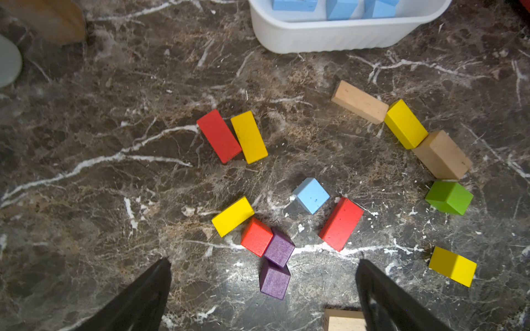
Packing a shelf left to right in the order shown in the photo, does the light blue building block @ (x=312, y=194) go in after or before the red block @ (x=221, y=139)?
after

Which side of the red block @ (x=221, y=139), left or right from the camera's view, can a gripper come in from sideways with no risk of bumping the light blue building block @ (x=312, y=194)?
left

If you crop this photo a little at a time from the bottom edge, which of the light blue building block @ (x=312, y=194) or the red block @ (x=221, y=139) gets cut off first?
the light blue building block

